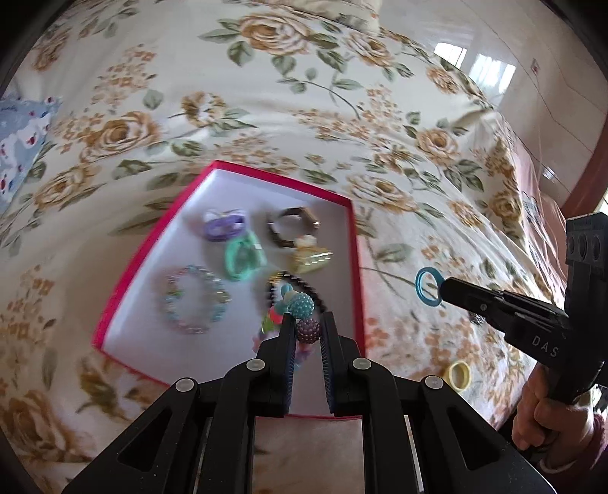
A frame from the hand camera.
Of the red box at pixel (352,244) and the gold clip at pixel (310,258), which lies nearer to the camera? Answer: the gold clip
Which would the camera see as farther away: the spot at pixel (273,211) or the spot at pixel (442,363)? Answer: the spot at pixel (273,211)
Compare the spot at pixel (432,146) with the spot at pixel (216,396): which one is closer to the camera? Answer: the spot at pixel (216,396)
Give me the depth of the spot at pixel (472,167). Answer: around 60.2 centimeters
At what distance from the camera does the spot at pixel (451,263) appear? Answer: around 33.7 centimeters
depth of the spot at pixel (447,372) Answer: around 19.4 centimeters
